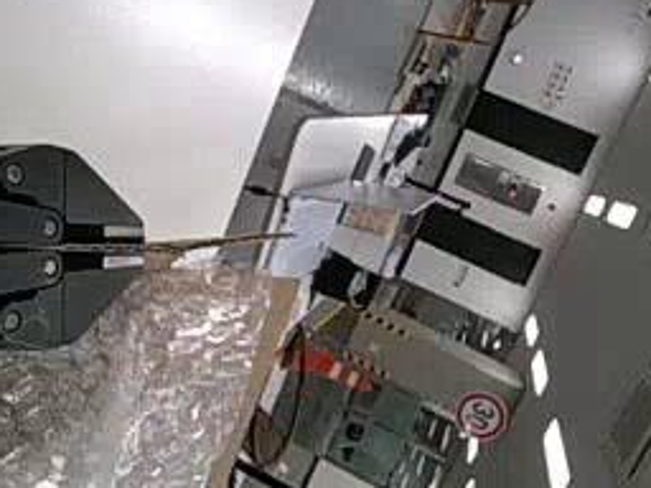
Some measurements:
(1) What distance is pixel (616, 260) from the camera at? Roughly is fine.
Solution: 20 feet.
(2) what's the real distance pixel (448, 171) to pixel (591, 306)
Roughly is fine.
Solution: 15 feet.
(3) Estimate the camera's range to pixel (489, 115). Roughly is fine.
Solution: 33 feet.
